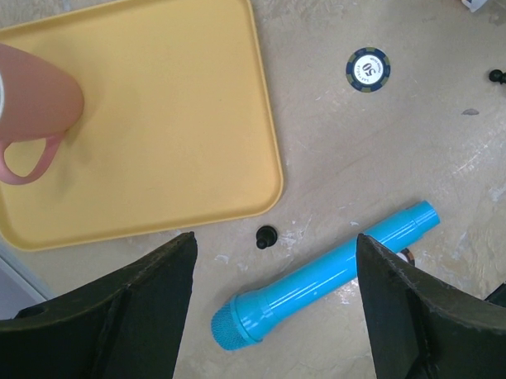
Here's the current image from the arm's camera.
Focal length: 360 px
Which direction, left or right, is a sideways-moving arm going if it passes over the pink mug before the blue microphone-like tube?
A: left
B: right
B
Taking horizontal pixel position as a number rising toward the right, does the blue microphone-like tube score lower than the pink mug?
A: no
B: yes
A
